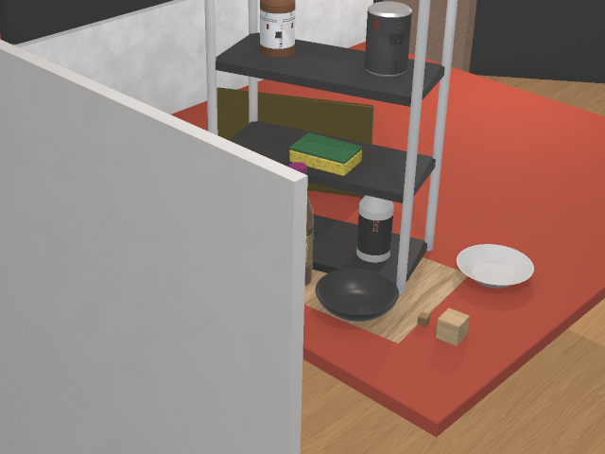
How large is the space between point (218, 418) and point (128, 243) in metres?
0.25

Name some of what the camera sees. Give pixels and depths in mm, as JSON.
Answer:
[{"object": "sponge", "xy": [326, 153], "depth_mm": 1792}, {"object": "cube", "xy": [452, 326], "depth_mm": 1676}]

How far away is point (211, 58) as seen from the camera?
175.0cm

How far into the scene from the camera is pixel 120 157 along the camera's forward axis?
1.23 m

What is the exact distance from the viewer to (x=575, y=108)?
2564mm

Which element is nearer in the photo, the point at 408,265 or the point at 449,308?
the point at 449,308

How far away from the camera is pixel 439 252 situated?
194.6 centimetres

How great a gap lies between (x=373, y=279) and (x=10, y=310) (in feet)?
2.06

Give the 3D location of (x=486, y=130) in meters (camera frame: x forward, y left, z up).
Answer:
(2.438, -0.444, 0.234)

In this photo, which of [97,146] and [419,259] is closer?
[97,146]

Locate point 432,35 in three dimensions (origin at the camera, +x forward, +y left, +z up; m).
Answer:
(4.301, -0.553, 0.815)

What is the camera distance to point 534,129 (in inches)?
96.41

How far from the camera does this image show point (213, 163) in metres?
1.10

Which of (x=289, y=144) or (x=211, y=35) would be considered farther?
(x=289, y=144)

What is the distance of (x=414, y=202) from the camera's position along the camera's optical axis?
2.11 meters

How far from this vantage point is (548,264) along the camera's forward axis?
1.92 metres

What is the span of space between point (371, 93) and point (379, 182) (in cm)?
17.7

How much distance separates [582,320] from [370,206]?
1.31 meters
